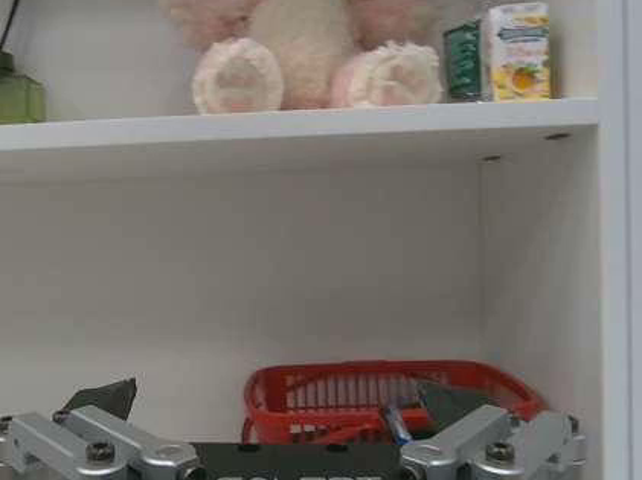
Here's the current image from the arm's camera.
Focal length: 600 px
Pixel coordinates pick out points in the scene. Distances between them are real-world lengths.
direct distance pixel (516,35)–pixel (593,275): 17.1 cm
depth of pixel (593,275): 41.1 cm
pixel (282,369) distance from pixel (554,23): 38.0 cm
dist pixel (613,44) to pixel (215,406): 46.2 cm
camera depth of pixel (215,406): 60.4 cm
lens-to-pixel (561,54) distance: 44.0 cm
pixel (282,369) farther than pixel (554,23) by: 14.8 cm
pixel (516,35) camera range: 43.1 cm
